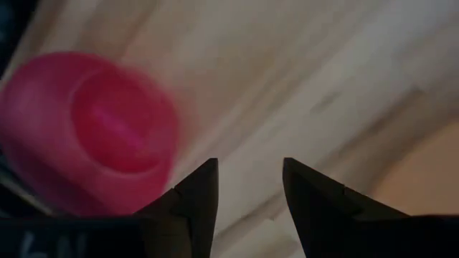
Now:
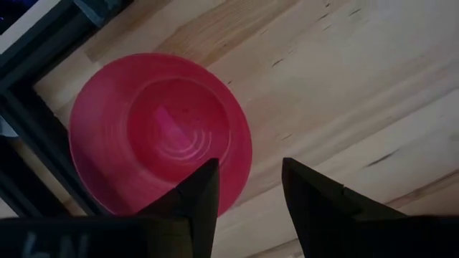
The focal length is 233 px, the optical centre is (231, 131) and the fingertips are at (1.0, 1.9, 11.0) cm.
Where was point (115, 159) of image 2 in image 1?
[72, 161]
